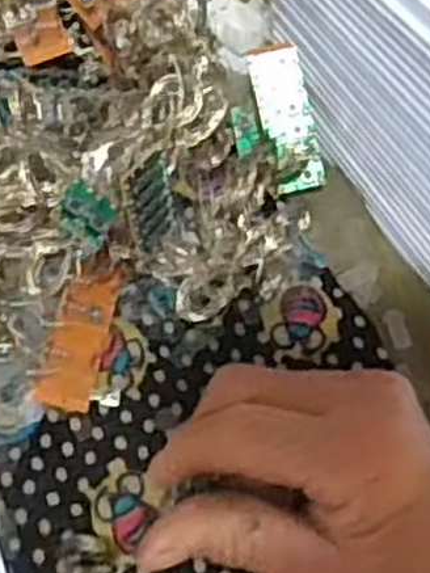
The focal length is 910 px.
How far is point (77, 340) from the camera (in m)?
0.361
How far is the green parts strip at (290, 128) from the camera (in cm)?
39.3
